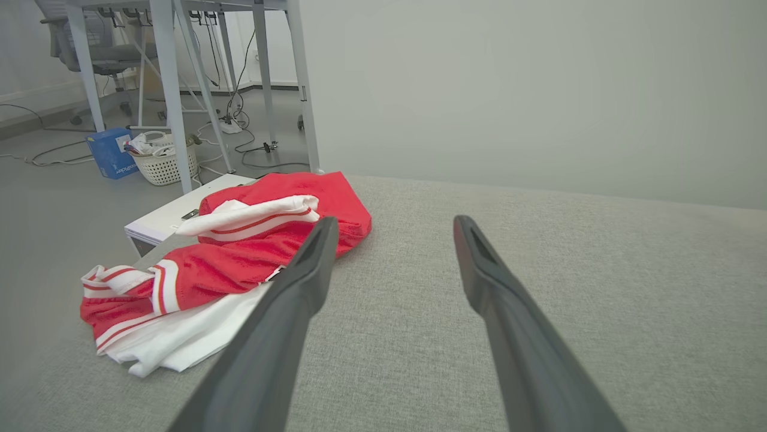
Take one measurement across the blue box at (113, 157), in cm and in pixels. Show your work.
Real size ≈ 21.3 cm
Endpoints: (106, 130), (119, 177)
Size in the image = √((119 - 106)² + (177 - 130)²) = 49 px
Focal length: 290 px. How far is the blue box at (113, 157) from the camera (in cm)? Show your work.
Distance = focal length × real size / size in the image = 290 × 21.3 / 49 = 126.1 cm
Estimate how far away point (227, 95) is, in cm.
253.3
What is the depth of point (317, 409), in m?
0.191
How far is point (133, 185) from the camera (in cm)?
126.5
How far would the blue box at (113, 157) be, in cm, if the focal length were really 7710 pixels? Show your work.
Distance = focal length × real size / size in the image = 7710 × 21.3 / 49 = 3351.5 cm
